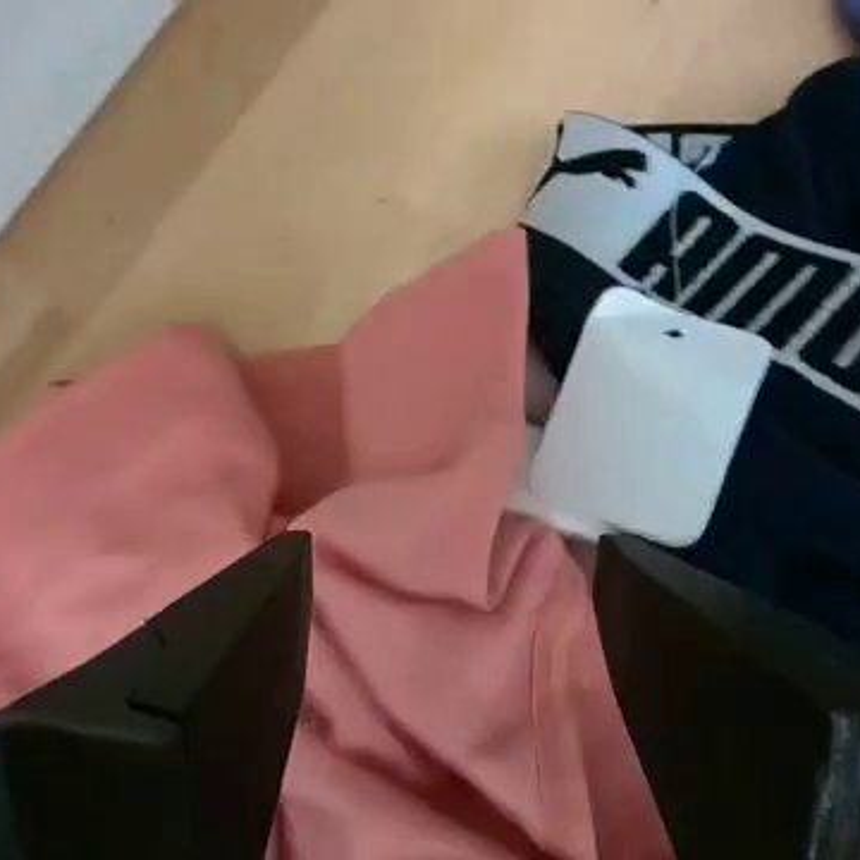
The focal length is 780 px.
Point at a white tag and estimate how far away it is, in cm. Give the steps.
Position in the image: (639, 412)
Edges: (559, 394), (730, 460)
Size in pixels = sqrt((730 - 559)^2 + (460 - 394)^2) = 183 px
Actual size: about 3.2 cm
Distance from the camera = focal length * actual size / size in pixels = 780 * 3.2 / 183 = 13.6 cm
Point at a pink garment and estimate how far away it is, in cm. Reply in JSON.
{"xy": [378, 550], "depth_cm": 13.8}
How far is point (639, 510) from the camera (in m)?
0.135
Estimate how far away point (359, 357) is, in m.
0.162
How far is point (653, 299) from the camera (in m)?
0.149
